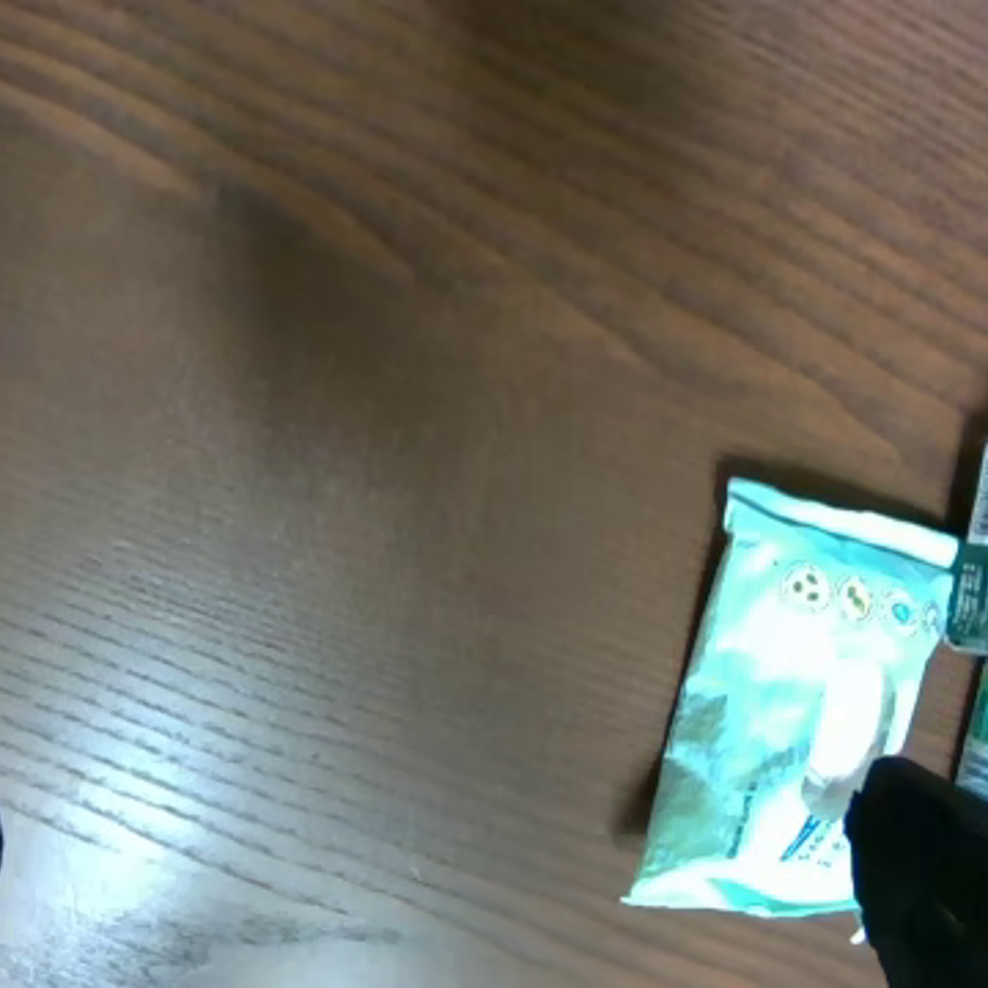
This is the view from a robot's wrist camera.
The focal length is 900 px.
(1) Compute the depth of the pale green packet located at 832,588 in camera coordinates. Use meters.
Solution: 0.24 m
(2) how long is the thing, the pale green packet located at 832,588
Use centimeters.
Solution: 12 cm
